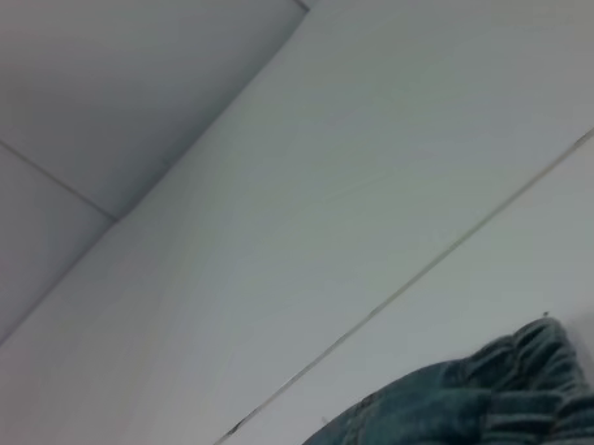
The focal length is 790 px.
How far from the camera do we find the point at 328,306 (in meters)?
0.471

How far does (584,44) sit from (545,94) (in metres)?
0.034

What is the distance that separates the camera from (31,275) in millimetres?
1124

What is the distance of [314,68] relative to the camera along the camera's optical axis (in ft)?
2.593

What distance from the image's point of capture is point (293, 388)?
447 millimetres

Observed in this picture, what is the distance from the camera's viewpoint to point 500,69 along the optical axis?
0.480 m

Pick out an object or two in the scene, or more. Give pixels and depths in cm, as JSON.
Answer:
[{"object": "tiled wall", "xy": [64, 74], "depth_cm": 96.2}]

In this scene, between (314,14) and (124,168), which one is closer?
(314,14)

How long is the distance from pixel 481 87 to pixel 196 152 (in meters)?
0.545

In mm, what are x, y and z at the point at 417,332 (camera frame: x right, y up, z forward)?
(59, -54, 383)

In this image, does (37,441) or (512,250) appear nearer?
(512,250)

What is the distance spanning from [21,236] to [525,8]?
0.796 meters

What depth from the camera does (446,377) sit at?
324 mm

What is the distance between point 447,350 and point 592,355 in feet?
0.262

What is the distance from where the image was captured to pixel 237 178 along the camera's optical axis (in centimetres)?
77.3

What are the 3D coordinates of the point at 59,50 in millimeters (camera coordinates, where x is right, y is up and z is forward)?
(-277, 202, 946)

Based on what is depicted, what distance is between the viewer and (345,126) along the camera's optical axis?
2.062ft

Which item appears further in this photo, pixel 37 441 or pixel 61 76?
pixel 61 76
